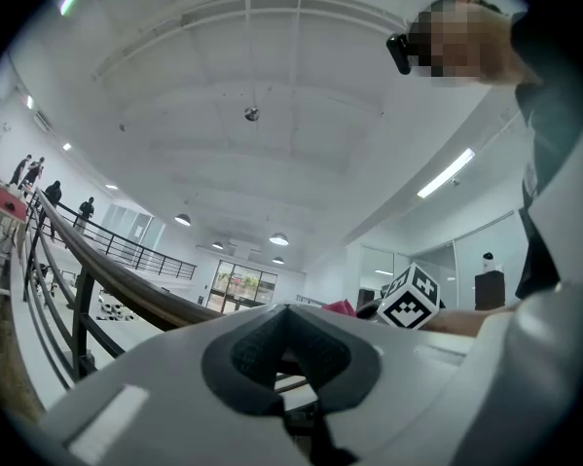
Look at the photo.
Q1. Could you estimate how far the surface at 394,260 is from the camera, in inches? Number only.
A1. 109.5

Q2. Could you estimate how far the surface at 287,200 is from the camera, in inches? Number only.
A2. 154.4

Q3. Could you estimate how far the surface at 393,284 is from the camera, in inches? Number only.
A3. 8.3

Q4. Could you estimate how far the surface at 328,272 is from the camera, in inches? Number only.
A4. 136.5

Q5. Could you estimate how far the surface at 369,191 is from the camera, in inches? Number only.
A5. 67.5

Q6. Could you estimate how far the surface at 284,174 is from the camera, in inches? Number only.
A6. 124.6

